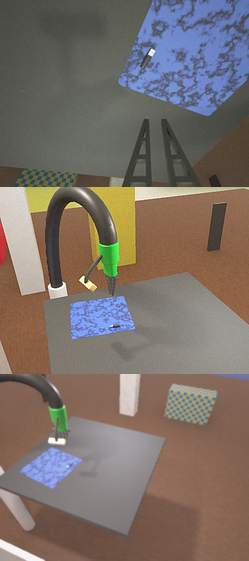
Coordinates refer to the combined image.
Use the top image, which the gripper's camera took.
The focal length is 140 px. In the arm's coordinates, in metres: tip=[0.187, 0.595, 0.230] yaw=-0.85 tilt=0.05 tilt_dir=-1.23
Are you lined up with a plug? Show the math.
Plug: at (147, 58)
Where the gripper would land: (145, 53)
Error right in the image ~ 0.005 m
Error up in the image ~ -0.007 m
Image right, in the arm's axes = (cos(yaw), sin(yaw)) = (cos(-0.85), sin(-0.85)) = (0.660, -0.751)
Image up, in the arm's axes = (-sin(yaw), cos(yaw)) = (0.751, 0.660)
Move = error right * image right + error up * image up = 0.005 * (0.660, -0.751) + (-0.007) * (0.751, 0.660) = (-0.002, -0.008) m
New position = tip + move = (0.187, 0.595) + (-0.002, -0.008) = (0.185, 0.587) m
Length of the move = sqrt((-0.002)**2 + (-0.008)**2) = 0.008 m
Lined up (within 0.02 m)? 0.008 < 0.02, so yes
